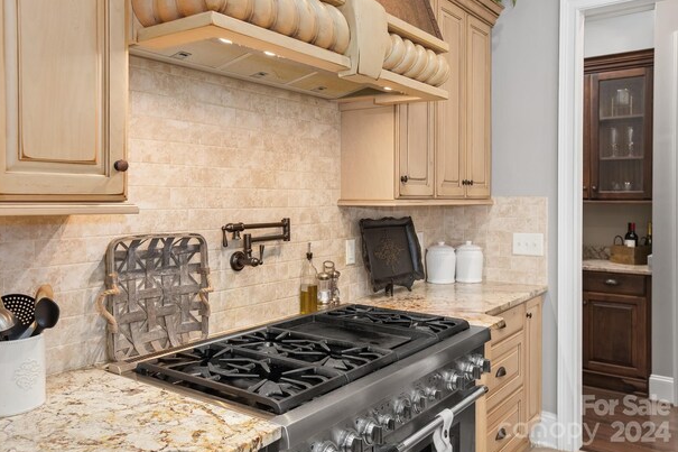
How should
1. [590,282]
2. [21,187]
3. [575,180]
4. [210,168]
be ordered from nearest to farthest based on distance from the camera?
1. [21,187]
2. [210,168]
3. [575,180]
4. [590,282]

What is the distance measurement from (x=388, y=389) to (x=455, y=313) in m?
0.93

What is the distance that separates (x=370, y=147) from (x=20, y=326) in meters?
1.65

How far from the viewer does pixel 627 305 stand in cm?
410

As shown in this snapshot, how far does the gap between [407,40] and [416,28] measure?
85 mm

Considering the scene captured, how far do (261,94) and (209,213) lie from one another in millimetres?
533

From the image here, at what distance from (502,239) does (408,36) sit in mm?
1610

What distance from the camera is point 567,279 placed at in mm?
3150

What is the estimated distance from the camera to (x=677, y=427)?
3531 millimetres

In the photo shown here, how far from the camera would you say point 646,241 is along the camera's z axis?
436 centimetres

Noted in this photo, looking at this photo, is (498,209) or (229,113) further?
(498,209)

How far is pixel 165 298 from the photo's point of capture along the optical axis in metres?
1.89

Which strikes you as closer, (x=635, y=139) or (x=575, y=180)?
(x=575, y=180)

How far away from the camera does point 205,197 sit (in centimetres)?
206

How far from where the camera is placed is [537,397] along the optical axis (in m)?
3.18

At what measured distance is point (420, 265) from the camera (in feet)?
10.2

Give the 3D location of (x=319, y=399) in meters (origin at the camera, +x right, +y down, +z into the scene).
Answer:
(-0.05, 0.43, 1.44)

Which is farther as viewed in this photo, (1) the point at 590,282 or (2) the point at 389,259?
(1) the point at 590,282

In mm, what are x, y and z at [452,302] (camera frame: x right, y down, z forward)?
(533, 359, 2741)

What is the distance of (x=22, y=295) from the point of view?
144 centimetres

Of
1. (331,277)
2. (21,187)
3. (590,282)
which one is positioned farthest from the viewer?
(590,282)

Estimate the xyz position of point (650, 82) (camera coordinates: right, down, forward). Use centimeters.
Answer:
(225, -104, 420)

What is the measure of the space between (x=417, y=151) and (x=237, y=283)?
107cm
